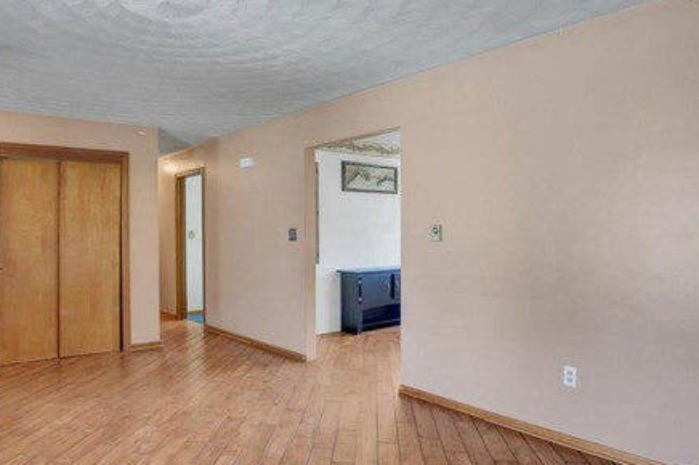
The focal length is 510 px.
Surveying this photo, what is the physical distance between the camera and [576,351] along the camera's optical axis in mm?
3015

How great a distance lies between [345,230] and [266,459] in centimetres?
365

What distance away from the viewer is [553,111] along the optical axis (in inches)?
122

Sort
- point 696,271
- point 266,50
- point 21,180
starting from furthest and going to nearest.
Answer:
point 21,180
point 266,50
point 696,271

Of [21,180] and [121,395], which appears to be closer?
[121,395]

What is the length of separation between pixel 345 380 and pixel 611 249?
2242mm

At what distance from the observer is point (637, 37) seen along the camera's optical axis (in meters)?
2.80

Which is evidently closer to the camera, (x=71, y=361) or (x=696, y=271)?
(x=696, y=271)

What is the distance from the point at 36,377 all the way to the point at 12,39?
9.19 feet

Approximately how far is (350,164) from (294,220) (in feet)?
5.14

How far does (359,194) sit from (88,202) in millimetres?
3109

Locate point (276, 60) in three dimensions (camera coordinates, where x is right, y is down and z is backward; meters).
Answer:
(-0.49, -1.14, -3.33)

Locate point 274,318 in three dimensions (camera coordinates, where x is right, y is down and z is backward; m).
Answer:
(-0.78, 0.88, -5.14)

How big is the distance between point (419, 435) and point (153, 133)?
13.1ft

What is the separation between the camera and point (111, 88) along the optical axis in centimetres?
380

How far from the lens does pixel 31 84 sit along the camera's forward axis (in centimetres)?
360

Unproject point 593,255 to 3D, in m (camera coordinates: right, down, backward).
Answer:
(1.31, 0.13, -2.96)

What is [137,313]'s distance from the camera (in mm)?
5090

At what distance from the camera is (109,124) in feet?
16.3

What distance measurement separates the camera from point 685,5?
266 centimetres

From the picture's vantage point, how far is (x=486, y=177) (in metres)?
3.40

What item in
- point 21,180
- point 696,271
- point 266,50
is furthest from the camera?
point 21,180

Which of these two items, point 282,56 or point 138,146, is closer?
point 282,56
